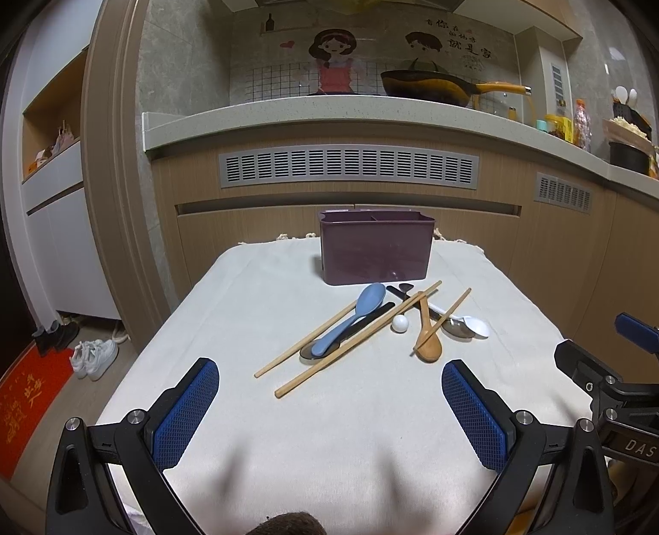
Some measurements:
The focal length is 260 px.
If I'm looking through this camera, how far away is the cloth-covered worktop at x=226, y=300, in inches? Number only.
15.1
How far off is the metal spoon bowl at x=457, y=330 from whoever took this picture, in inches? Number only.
11.7
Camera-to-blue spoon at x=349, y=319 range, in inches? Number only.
12.9
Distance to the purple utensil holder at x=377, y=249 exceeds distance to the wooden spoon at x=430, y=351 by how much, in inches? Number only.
5.3
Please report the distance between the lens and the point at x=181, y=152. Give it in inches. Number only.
20.3
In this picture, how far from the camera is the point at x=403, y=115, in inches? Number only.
18.0
